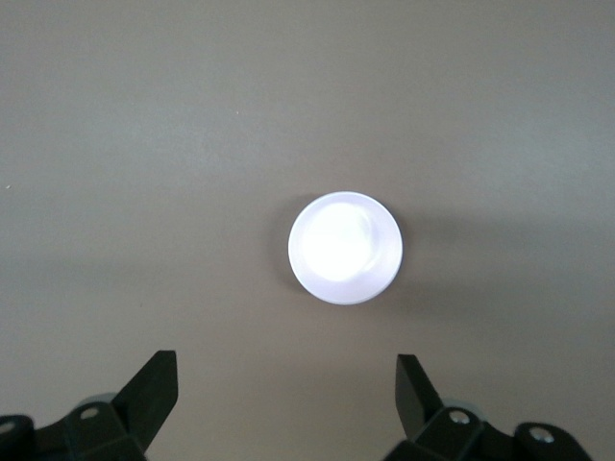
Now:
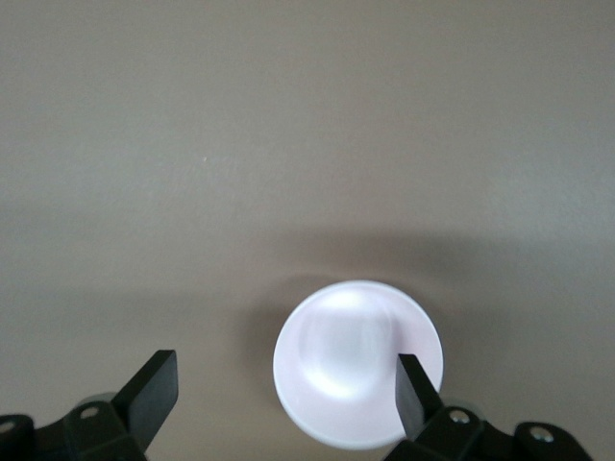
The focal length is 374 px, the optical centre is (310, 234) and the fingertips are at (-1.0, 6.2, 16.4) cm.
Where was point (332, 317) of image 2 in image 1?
[327, 222]
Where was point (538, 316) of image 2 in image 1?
[475, 222]
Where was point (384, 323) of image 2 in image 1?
[365, 225]
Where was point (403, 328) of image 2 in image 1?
[378, 228]
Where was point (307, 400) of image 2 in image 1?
[313, 279]
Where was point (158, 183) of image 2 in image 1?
[204, 131]
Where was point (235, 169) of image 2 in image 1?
[260, 118]
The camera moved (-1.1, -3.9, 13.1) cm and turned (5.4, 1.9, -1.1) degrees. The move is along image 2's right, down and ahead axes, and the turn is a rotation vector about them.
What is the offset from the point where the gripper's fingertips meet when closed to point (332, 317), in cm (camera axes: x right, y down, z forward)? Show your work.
Match in image 1: (327, 222)
Lens distortion: small
Without the rotation = (327, 222) rotated by (-5.4, -1.9, 1.1) degrees = (314, 257)
Disparity in y = 257 − 317 = -60 px
Pixels from centre = 257 − 234 = 23 px
Depth = (focal length × move down − pixels from centre × move ahead) / disparity = (374 × (-3.9) − 23 × 13.1) / (-60) = (-1458.6 − 301.3) / (-60) = -1759.9 / (-60) = 29.3 cm
Right of the camera = (x − centre x) × depth / focal length = (332 − 310) × 29.3 / 374 = 1.7 cm
Down from the camera = (y − centre y) × depth / focal length = (317 − 234) × 29.3 / 374 = 6.5 cm
Offset = (right, down, depth) − fingertips = (1.7, 6.5, 29.3) − (-1.0, 6.2, 16.4) = (2.7, 0.3, 12.9) cm
Between the fingers? no
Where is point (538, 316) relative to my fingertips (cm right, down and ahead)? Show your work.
Match in image 1: (475, 222)
Lens distortion: small
Without the rotation = (475, 222) rotated by (-5.4, -1.9, 1.1) degrees = (461, 260)
Disparity in x = 461 − 538 = -77 px
Pixels from centre = 461 − 310 = 151 px
Depth = (focal length × move right − pixels from centre × move ahead) / disparity = (374 × (-1.1) − 151 × 13.1) / (-77) = (-411.4 − 1978.1) / (-77) = -2389.5 / (-77) = 31.0 cm
Right of the camera ≈ 19.1 cm
Down from the camera ≈ 6.9 cm
Offset = (right, down, depth) − fingertips = (19.1, 6.9, 31.0) − (-1.0, 6.2, 16.4) = (20.1, 0.7, 14.6) cm
Between the fingers? no
